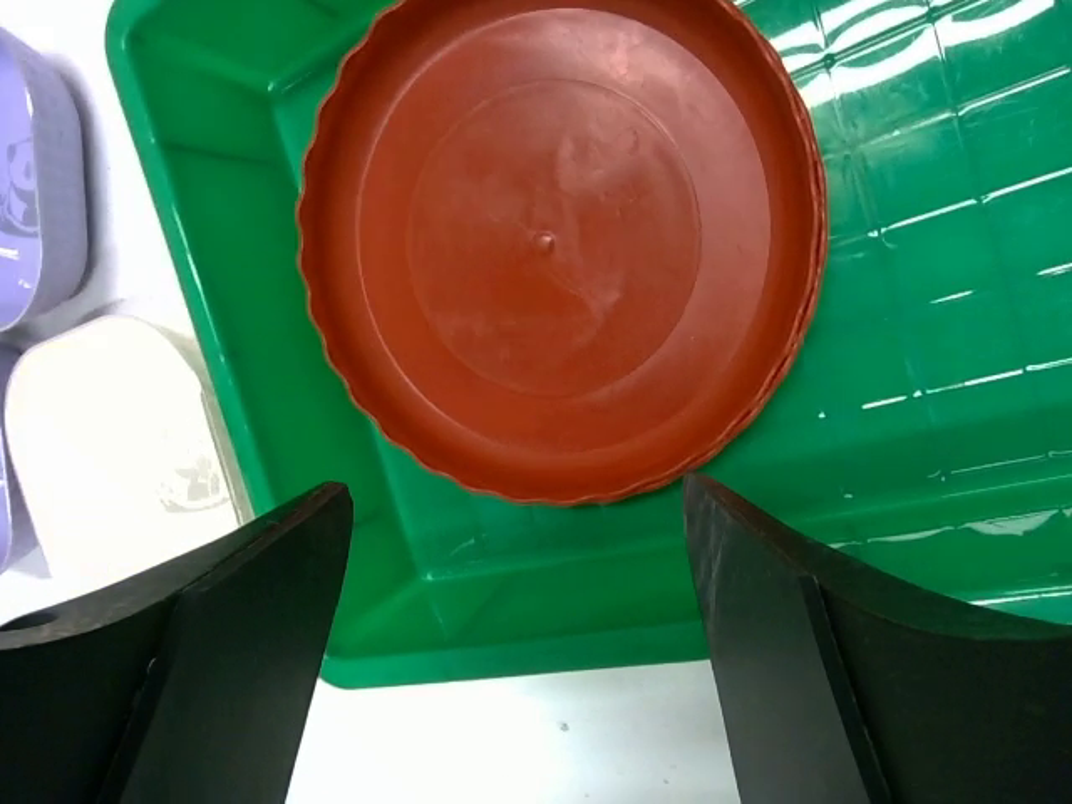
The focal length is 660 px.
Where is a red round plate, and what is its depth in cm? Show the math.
Pixel: (563, 205)
Edges: (302, 252), (823, 252)
Size in the image = 823 − 302 = 521 px
Actual size ≈ 16.8 cm
Distance from the camera = focal length × actual size / size in the image = 660 × 16.8 / 521 = 21.3 cm
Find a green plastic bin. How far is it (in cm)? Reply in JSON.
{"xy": [910, 444], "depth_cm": 19.9}
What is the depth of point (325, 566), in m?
0.130
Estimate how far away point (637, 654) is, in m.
0.184
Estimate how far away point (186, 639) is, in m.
0.081
